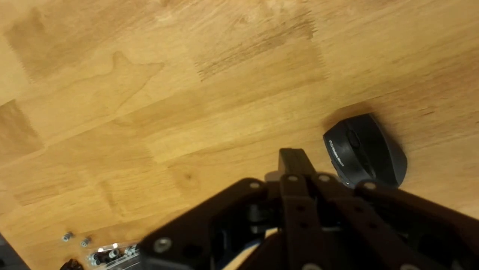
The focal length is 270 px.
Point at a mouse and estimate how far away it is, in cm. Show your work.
Location: (365, 150)
Edges: (337, 171), (394, 140)
Size in pixels = sqrt((394 - 337)^2 + (171 - 140)^2) = 65 px
True size ≈ 6.7 cm
Depth = focal length * true size / size in pixels = 270 * 6.7 / 65 = 27.8 cm
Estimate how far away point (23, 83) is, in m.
0.373
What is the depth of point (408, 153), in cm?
30.7
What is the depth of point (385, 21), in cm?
26.2
